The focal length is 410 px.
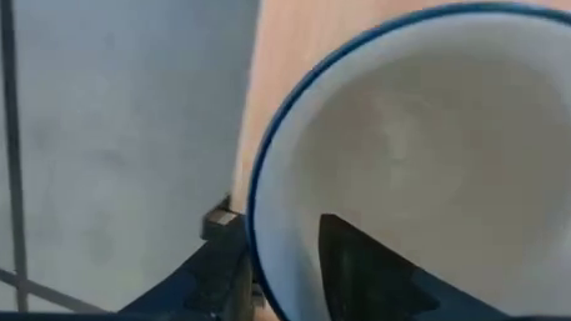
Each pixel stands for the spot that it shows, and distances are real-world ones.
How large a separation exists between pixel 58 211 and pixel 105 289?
13.41 inches

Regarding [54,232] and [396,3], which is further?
[54,232]

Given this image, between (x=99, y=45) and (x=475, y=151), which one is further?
(x=99, y=45)

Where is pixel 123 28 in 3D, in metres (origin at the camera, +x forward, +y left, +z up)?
(1.174, 0.491, 0.400)

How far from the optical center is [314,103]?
3.87 inches

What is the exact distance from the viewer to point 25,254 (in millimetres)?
1529

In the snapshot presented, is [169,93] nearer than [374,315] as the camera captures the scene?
No

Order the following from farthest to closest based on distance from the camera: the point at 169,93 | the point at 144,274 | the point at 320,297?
the point at 144,274 → the point at 169,93 → the point at 320,297

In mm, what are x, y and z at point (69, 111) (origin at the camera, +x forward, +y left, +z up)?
(1300, 733, 165)

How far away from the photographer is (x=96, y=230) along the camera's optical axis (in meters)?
1.394

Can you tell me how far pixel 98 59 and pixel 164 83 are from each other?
0.250 metres

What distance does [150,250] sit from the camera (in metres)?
1.347

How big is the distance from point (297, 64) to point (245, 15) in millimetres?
953

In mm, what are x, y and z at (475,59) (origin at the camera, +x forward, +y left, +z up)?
(114, -51, 27)

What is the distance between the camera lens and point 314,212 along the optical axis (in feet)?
0.426

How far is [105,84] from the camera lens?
4.055 ft

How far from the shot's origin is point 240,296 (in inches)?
3.07

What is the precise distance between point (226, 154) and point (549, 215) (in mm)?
1075

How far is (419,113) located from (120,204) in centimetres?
134.1

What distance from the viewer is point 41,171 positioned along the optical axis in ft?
4.581

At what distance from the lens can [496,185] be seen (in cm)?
15.0

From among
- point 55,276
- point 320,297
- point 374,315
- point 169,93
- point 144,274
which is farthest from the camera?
point 55,276

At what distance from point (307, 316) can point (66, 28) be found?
55.37 inches
